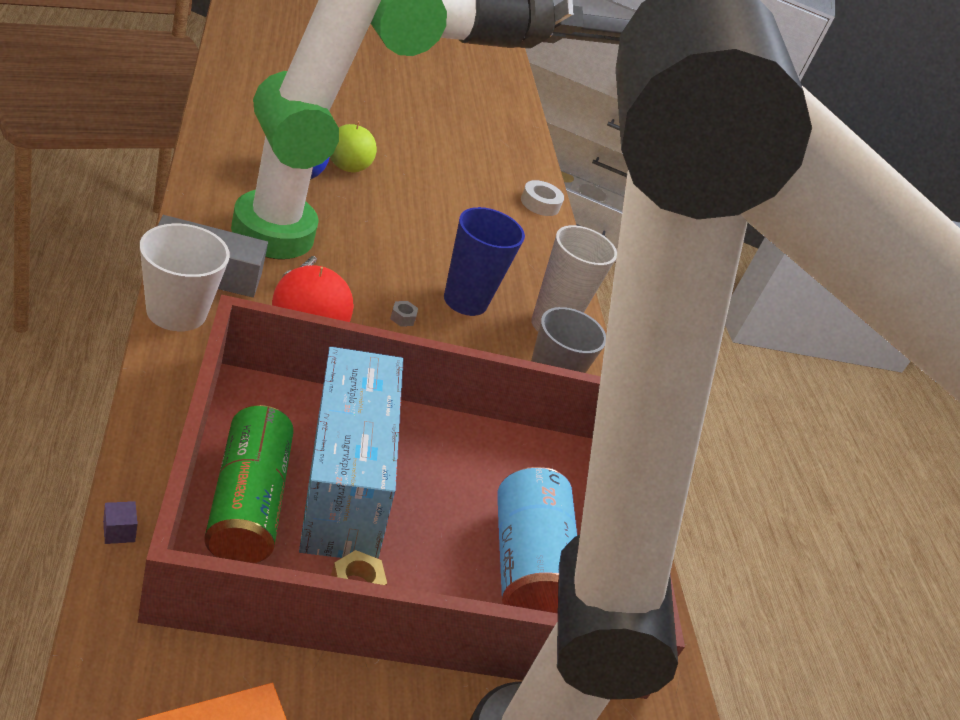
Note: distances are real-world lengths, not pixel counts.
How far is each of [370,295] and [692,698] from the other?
0.530m

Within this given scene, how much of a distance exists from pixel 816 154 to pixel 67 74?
187.2cm

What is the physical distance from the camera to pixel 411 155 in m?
1.367

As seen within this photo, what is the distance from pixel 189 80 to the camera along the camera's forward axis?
208.4 cm

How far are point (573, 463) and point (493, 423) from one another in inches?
3.45

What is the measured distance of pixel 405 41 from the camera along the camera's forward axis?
39.41 inches

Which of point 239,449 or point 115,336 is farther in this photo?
point 115,336

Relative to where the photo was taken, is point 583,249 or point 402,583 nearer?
point 402,583

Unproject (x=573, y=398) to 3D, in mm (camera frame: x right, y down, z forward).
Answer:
(91, 38, 1004)

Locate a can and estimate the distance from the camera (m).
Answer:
(533, 536), 0.833 m

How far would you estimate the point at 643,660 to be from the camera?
0.602m

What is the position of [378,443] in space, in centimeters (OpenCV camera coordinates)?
(-8.1, 6.6, 81.9)

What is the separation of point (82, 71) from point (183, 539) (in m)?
1.475

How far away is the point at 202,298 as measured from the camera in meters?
0.963

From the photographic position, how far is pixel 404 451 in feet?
3.118

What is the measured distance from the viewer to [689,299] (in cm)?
45.3

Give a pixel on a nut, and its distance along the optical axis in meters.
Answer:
(404, 313), 1.107 meters

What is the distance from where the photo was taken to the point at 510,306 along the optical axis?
117.6 centimetres
